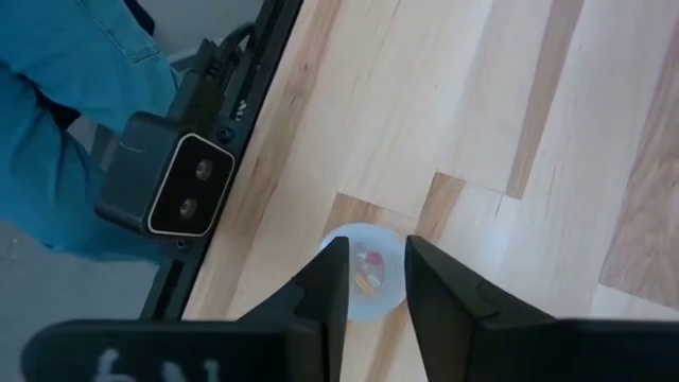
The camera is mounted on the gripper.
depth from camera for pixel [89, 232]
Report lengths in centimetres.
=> 55.0
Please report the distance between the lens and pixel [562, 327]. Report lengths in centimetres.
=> 4.0
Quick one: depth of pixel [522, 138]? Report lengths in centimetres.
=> 17.0
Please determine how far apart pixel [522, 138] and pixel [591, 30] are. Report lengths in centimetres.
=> 6.7
